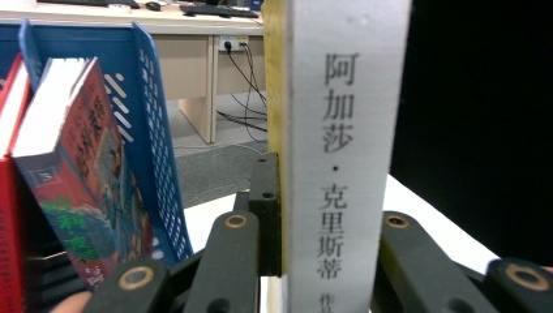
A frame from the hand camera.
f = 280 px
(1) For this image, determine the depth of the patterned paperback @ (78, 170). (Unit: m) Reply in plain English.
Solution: From the lens, the patterned paperback @ (78, 170) is about 0.176 metres away.
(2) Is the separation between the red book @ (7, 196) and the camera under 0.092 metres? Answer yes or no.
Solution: No
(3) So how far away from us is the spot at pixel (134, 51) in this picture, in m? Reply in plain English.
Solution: From the viewpoint of this photo, the spot at pixel (134, 51) is 0.293 metres away.
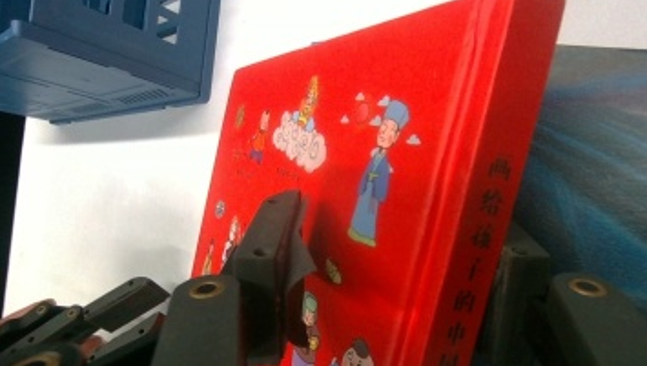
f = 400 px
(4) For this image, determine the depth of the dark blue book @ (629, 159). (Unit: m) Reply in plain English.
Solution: From the lens, the dark blue book @ (629, 159) is about 0.083 metres away.
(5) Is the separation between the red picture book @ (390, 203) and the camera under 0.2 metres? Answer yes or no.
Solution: Yes
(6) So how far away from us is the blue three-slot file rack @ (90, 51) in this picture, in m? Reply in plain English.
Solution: From the viewpoint of this photo, the blue three-slot file rack @ (90, 51) is 0.193 metres away.
